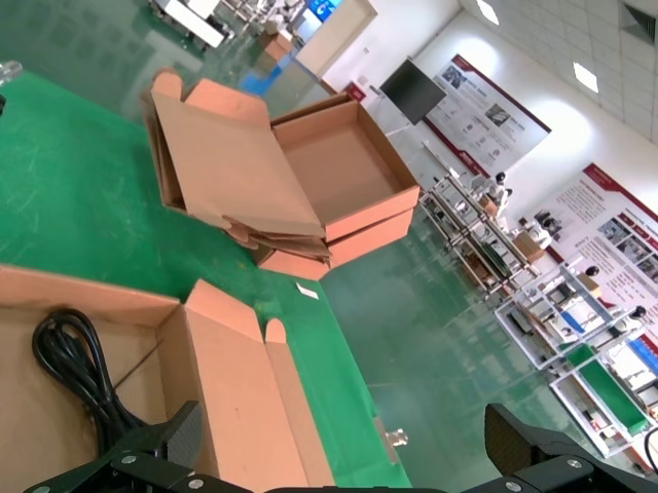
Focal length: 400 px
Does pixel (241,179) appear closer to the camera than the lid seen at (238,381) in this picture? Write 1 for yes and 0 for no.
0
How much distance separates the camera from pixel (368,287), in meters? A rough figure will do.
3.37
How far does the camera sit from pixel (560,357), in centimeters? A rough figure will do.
481
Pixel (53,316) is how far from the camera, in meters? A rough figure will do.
0.39
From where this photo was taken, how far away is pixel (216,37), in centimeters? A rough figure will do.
440
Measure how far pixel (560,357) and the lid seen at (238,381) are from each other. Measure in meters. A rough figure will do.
5.33
